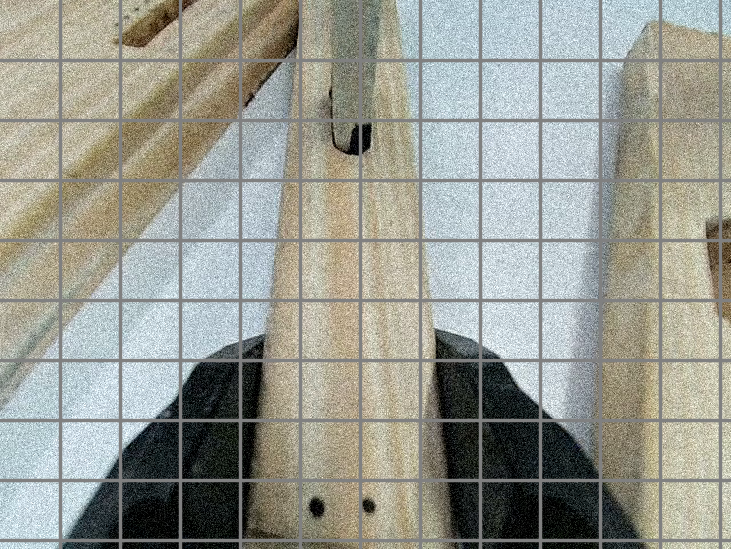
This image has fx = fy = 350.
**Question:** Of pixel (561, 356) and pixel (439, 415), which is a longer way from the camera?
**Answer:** Pixel (561, 356)

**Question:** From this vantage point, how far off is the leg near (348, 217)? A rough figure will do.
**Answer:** Roughly 10 cm

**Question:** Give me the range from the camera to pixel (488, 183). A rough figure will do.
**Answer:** Roughly 14 cm

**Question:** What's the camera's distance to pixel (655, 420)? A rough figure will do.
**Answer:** Roughly 8 cm

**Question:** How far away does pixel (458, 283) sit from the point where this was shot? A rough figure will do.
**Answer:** Roughly 12 cm

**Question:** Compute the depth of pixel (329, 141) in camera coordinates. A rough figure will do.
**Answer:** Roughly 11 cm

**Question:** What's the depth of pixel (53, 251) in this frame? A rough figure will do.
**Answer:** Roughly 10 cm

